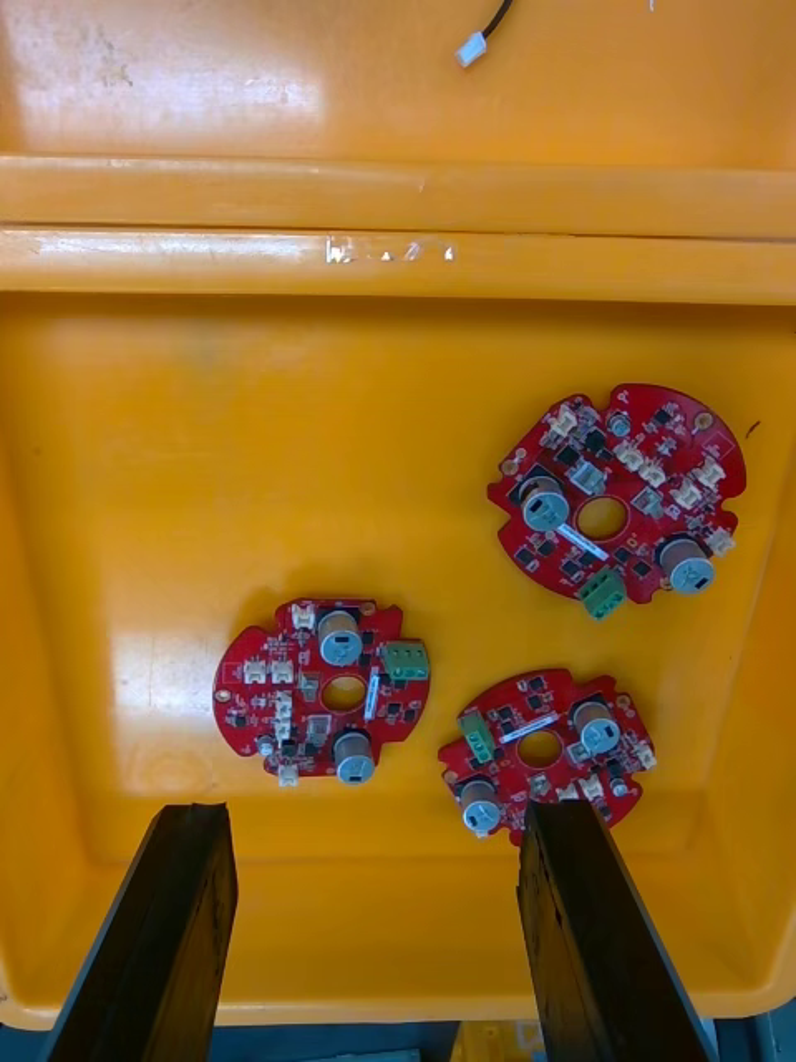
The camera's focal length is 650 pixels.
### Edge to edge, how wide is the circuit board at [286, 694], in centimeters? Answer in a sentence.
The circuit board at [286, 694] is approximately 8.9 cm in width.

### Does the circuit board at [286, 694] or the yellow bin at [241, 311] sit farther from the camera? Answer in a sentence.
Between the circuit board at [286, 694] and the yellow bin at [241, 311], the one lying at greater depth is the circuit board.

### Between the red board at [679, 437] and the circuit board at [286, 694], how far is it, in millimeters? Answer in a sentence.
Going straight from the circuit board at [286, 694] to the red board at [679, 437] covers 182 mm.

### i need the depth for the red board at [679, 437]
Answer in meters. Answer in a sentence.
The z-distance from the camera to the red board at [679, 437] is 0.232 m.

